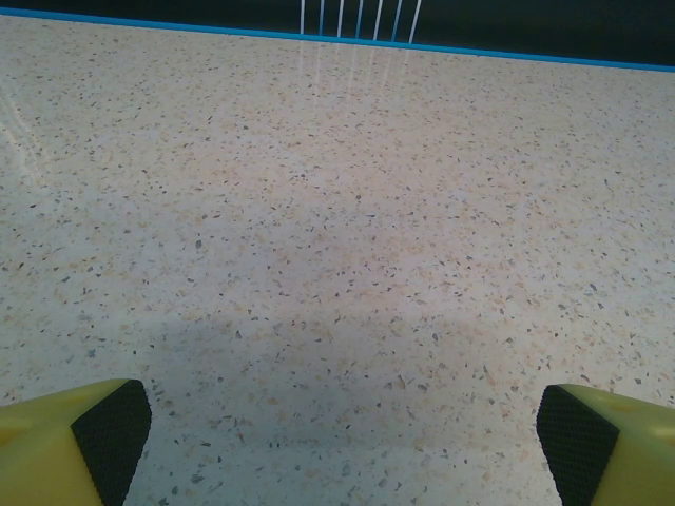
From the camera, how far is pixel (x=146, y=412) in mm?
93
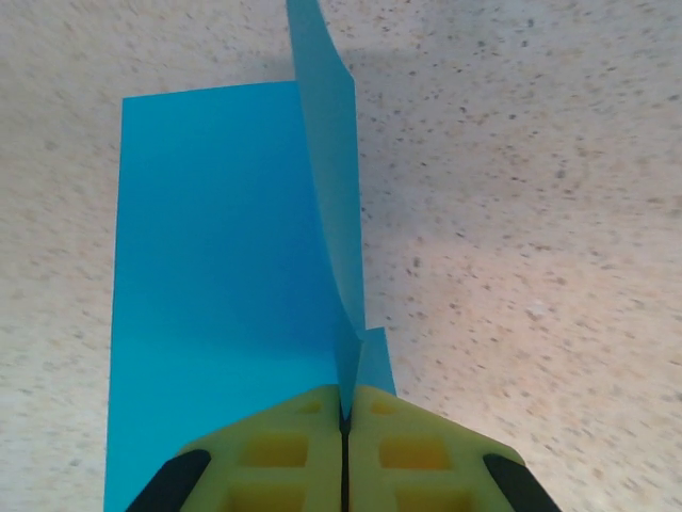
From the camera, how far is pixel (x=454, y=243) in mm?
219
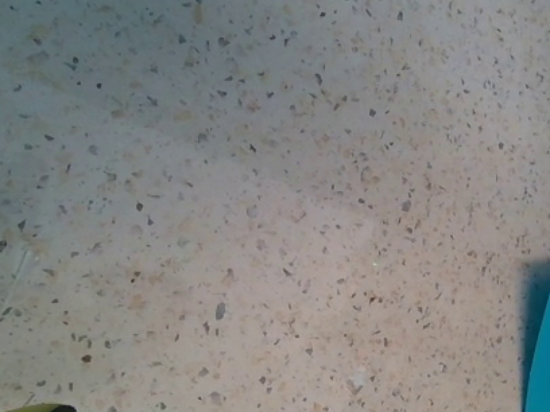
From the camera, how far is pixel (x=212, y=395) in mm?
168
